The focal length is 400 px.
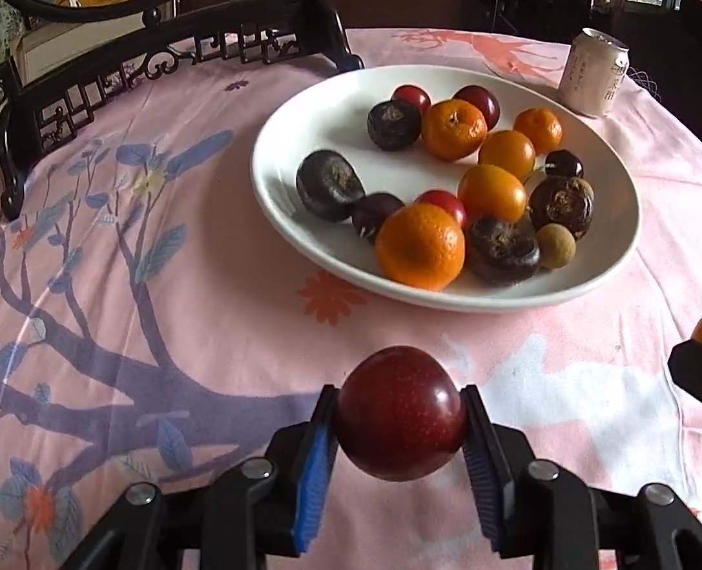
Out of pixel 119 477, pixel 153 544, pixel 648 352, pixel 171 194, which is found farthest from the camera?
pixel 171 194

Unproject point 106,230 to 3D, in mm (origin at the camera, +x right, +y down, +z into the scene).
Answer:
(-176, -39, 244)

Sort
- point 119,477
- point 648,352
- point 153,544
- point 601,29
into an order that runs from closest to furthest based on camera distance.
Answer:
point 153,544, point 119,477, point 648,352, point 601,29

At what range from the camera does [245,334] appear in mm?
192

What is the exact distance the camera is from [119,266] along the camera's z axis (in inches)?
8.77

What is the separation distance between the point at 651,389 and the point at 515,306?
0.101 meters

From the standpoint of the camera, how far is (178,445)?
15.9 cm

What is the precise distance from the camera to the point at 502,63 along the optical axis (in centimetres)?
41.3

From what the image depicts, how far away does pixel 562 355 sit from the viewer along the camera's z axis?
0.179m

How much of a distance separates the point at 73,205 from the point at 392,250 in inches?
10.77

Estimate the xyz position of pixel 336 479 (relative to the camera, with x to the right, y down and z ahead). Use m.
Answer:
(-0.008, 0.080, 0.151)

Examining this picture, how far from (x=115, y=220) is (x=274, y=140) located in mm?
129

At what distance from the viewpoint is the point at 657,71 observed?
1.227 meters

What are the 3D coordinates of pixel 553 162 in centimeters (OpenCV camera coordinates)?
(13.7, -8.6, 23.8)

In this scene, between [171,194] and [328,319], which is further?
[171,194]

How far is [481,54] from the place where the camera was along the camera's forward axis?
0.427 m

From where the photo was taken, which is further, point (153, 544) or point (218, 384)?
point (218, 384)

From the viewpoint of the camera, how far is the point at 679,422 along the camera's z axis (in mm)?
148

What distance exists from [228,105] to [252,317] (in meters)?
0.245

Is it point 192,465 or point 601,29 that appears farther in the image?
point 601,29

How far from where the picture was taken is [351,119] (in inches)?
11.56

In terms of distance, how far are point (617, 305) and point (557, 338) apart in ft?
0.175

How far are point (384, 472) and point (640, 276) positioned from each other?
0.715 feet
